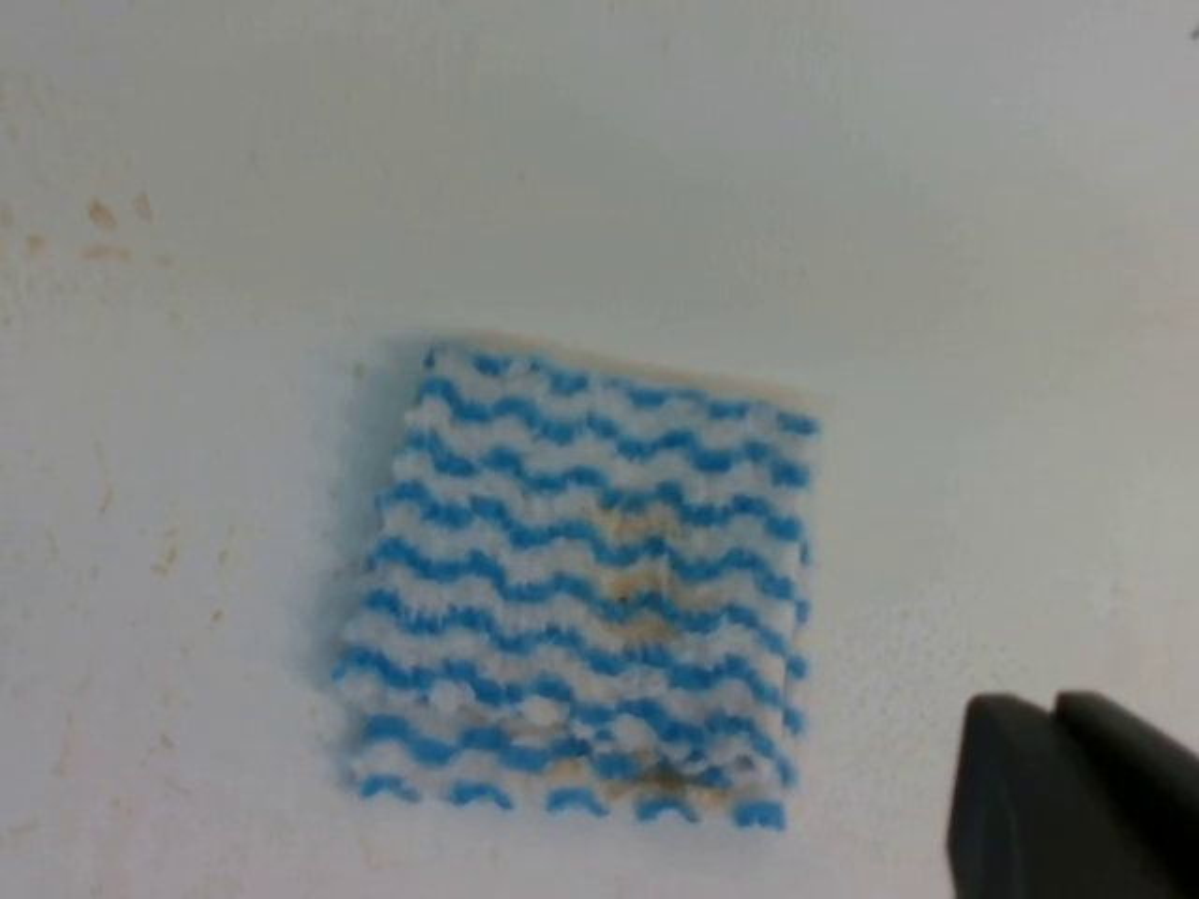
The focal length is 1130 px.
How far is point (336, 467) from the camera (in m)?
0.296
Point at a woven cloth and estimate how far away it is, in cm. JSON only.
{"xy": [583, 590], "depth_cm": 28.2}
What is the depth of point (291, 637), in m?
0.279
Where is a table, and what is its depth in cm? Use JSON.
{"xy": [975, 225], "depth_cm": 35.3}
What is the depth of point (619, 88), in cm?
35.4
